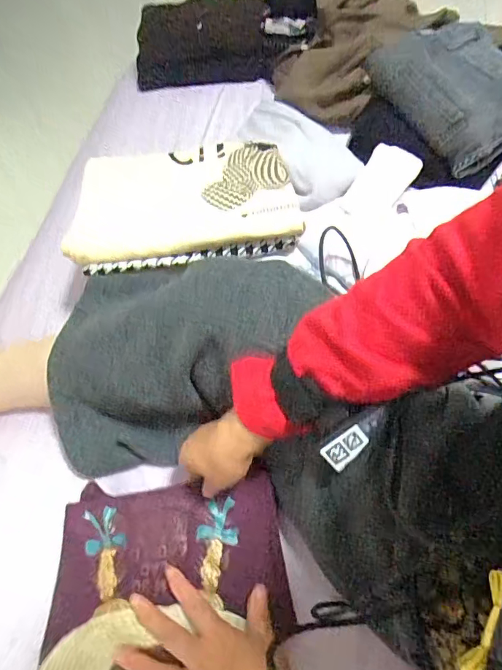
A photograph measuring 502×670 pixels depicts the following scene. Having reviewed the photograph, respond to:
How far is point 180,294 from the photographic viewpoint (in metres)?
0.437

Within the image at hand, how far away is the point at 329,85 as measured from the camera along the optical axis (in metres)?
0.702

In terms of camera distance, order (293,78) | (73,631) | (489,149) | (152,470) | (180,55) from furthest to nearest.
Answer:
(180,55), (293,78), (489,149), (152,470), (73,631)

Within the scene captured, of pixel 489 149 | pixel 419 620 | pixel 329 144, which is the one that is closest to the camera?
pixel 419 620

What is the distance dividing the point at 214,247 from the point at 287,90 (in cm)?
46.4

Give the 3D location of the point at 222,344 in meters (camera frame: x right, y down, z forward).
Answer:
(-0.025, 0.009, 0.415)

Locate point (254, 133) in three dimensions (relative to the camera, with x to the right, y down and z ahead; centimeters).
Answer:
(0.5, -31.9, 73.2)

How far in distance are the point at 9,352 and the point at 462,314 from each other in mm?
513

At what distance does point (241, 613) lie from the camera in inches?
16.29

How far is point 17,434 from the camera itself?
570mm

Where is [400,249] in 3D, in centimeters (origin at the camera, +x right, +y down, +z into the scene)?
(20.7, -11.9, 64.2)

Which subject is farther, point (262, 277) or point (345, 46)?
point (345, 46)

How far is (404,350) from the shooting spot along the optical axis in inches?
12.56

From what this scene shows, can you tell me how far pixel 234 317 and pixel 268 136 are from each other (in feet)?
1.360

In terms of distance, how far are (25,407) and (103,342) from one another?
175 millimetres

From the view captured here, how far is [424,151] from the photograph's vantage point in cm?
62.9

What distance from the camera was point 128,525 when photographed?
46.1cm

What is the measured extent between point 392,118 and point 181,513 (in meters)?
0.571

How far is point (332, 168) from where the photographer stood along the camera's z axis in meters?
0.682

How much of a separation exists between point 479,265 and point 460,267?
10mm

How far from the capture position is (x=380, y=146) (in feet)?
2.119

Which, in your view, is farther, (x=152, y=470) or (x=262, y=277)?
(x=152, y=470)
